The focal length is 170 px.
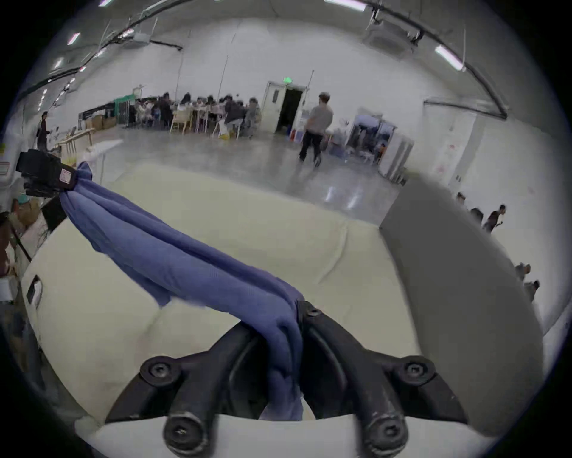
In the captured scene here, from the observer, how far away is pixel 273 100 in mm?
5141

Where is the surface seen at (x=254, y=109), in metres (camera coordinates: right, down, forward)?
(-0.908, -3.468, 4.072)

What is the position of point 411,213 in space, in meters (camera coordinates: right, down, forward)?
(0.692, -0.086, 0.762)

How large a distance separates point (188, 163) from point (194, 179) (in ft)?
5.787

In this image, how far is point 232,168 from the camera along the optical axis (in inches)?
98.73

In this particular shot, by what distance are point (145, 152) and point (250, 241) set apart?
345.9cm

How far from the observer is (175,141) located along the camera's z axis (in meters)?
3.117

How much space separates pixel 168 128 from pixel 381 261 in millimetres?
6512

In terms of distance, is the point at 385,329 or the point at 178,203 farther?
the point at 178,203

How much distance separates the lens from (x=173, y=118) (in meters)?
3.506

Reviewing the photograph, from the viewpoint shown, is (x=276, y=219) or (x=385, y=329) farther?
(x=276, y=219)

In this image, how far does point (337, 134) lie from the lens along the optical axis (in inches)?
198.51

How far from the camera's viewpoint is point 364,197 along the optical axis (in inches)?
120.75

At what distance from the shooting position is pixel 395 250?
84.1 centimetres

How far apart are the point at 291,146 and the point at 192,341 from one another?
530.7cm

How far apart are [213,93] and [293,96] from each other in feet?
10.534

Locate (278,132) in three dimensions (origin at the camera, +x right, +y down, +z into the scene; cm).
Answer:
(-28.9, -388.9, 611.0)

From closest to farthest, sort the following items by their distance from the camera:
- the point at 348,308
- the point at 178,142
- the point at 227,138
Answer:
the point at 348,308 < the point at 178,142 < the point at 227,138

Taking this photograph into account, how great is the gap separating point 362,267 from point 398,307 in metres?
0.258

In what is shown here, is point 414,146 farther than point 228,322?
Yes

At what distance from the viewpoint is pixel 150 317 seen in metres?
0.353

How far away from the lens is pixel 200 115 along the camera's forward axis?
383.3 centimetres

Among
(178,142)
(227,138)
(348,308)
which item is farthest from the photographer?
(227,138)
